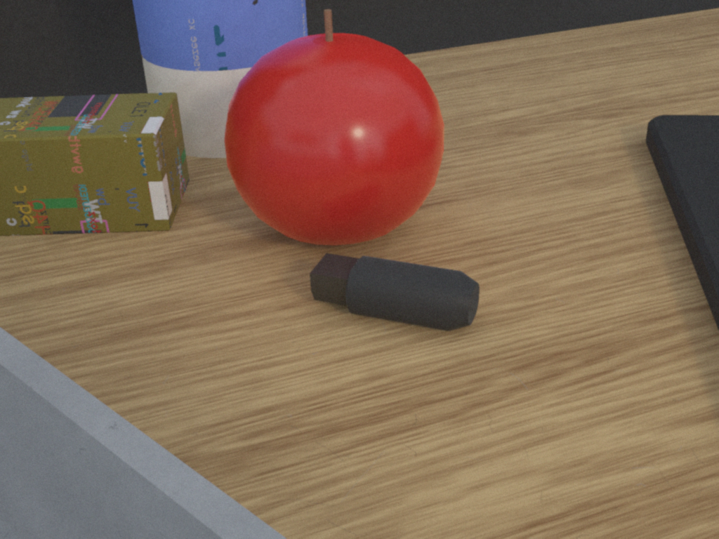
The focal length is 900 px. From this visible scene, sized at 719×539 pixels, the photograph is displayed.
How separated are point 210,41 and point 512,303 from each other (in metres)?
0.175

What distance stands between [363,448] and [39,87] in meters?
0.382

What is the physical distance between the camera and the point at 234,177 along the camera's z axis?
0.309 metres

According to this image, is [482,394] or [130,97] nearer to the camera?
[482,394]

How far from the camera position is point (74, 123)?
334 mm

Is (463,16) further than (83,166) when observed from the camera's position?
Yes

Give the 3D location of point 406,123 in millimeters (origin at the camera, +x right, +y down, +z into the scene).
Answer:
(15, -47, 291)

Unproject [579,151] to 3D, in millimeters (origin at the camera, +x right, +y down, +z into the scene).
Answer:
(97, -52, 394)

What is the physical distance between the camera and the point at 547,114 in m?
0.434

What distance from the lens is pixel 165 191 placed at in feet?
1.103

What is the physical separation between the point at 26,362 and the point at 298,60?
16.0cm

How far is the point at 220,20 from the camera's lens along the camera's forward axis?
371mm

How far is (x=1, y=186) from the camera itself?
1.092 feet

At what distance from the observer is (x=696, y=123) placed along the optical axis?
38.5 centimetres

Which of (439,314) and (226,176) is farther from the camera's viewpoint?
(226,176)

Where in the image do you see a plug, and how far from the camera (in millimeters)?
[397,290], 274 millimeters

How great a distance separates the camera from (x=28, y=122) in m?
0.337

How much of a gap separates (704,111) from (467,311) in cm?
22.5
